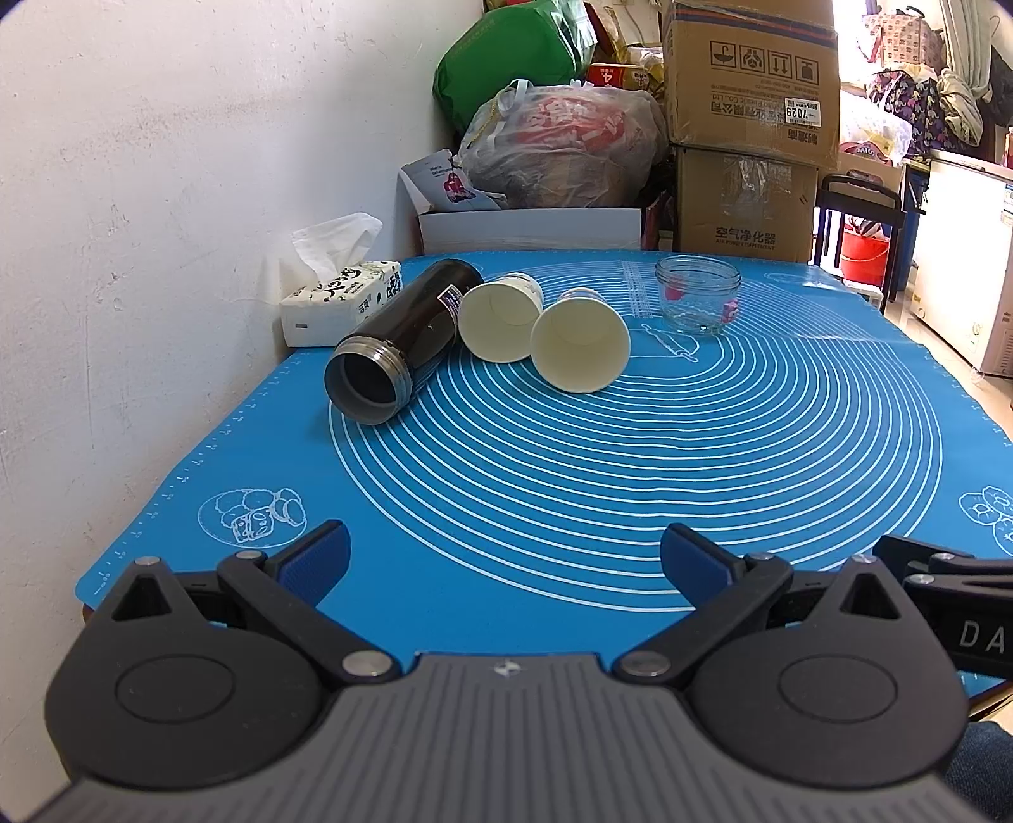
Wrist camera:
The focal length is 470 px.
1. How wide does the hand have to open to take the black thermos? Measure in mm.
56 mm
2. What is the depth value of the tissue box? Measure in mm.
418 mm
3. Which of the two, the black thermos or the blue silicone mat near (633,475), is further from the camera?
The black thermos
